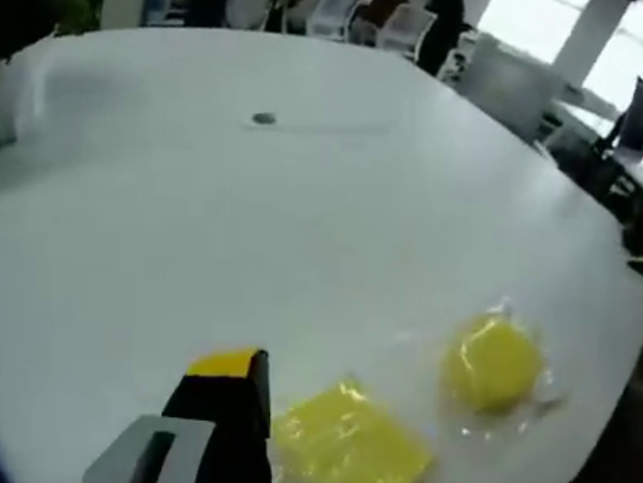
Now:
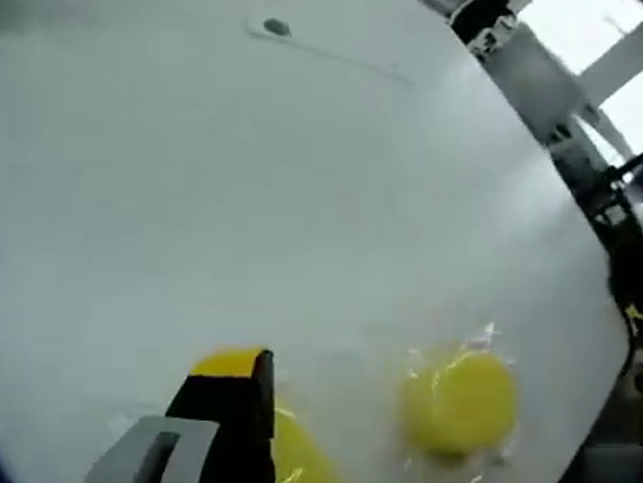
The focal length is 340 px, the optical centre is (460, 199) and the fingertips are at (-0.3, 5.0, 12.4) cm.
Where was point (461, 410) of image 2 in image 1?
[493, 369]
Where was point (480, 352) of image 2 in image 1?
[499, 320]
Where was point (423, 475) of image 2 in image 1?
[475, 425]
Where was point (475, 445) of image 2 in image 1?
[514, 396]
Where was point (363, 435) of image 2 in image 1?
[418, 404]
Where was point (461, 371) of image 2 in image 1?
[485, 338]
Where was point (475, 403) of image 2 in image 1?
[504, 361]
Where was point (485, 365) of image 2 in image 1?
[506, 329]
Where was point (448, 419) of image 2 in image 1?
[483, 380]
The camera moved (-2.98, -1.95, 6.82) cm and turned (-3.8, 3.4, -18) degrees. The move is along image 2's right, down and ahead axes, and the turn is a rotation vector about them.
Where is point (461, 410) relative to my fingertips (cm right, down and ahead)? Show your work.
Same point in image 1: (493, 369)
Lens distortion: too large to triangulate
Depth by eye ≈ 18.3 cm
Right of the camera ≈ 0.0 cm
Down from the camera ≈ 13.2 cm
Offset = (right, down, depth) - fingertips = (0.0, 13.2, 18.3) - (-0.3, 5.0, 12.4) = (0.3, 8.2, 5.9) cm
Between the fingers? no
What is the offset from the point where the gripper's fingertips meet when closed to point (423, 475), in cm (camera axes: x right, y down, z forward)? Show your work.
Same point in image 1: (475, 425)
Lens distortion: too large to triangulate
Depth by eye ≈ 17.0 cm
Right of the camera ≈ -2.5 cm
Down from the camera ≈ 18.5 cm
Offset = (right, down, depth) - fingertips = (-2.5, 18.5, 17.0) - (-0.3, 5.0, 12.4) = (-2.2, 13.5, 4.6) cm
Between the fingers? no
